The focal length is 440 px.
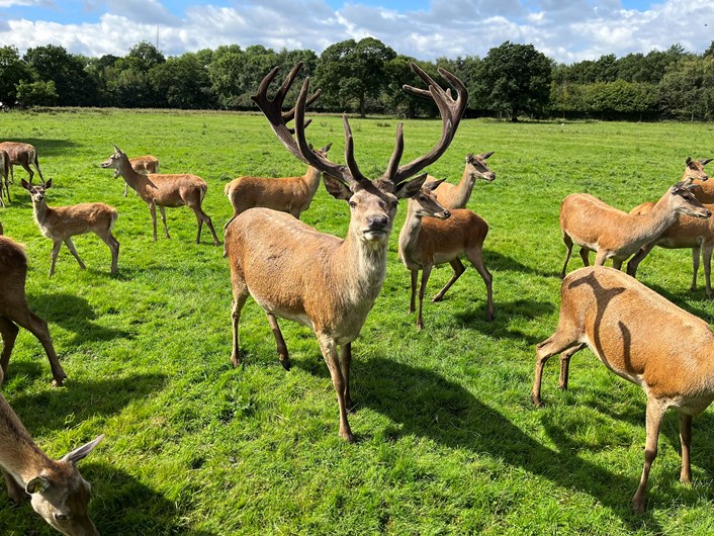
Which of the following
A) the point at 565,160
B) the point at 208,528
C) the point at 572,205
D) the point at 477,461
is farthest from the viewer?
the point at 565,160

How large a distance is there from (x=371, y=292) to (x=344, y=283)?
0.30 meters

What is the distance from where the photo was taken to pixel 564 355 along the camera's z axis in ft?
16.0

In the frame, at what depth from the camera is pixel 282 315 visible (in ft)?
15.7

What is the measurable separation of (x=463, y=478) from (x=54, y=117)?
152ft

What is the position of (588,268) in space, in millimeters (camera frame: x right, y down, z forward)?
(2512, 5, 4762)

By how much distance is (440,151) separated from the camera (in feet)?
13.7

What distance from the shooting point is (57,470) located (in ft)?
9.00

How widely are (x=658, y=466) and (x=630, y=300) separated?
58.1 inches

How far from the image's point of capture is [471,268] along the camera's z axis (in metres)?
8.62

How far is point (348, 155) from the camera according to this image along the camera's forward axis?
11.7ft

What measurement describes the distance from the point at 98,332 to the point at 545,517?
5.59 m

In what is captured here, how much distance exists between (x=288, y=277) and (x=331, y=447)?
5.62 ft

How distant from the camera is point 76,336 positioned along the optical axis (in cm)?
570

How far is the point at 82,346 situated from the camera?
5488 millimetres

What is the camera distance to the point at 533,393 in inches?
189

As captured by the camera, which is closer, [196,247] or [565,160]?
[196,247]

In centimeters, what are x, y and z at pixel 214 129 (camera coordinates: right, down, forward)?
(-1047, -1017, 3228)

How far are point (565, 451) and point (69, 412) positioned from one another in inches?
190

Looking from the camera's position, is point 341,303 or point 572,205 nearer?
point 341,303

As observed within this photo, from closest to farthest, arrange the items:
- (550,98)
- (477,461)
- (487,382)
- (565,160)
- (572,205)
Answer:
(477,461) → (487,382) → (572,205) → (565,160) → (550,98)

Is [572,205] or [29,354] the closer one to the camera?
[29,354]

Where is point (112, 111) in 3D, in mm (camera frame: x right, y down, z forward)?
(-26924, -17225, 48281)
